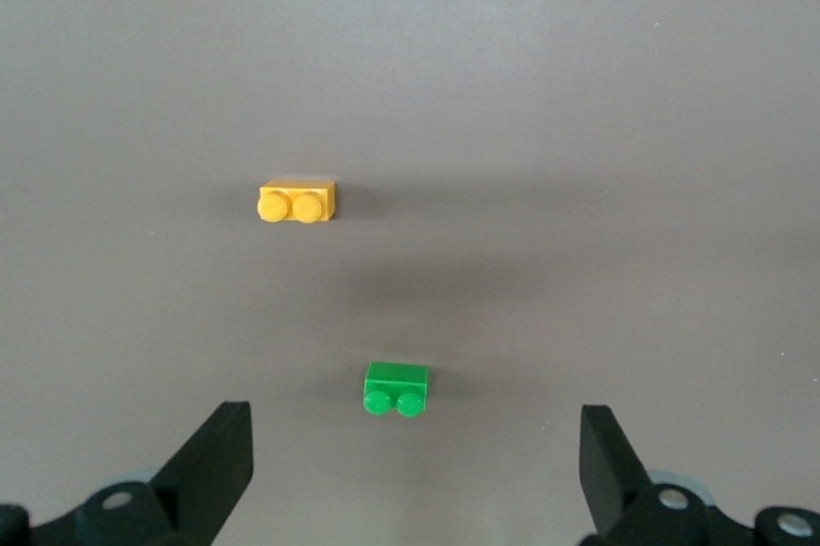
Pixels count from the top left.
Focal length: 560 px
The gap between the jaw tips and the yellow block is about 37.3 cm.
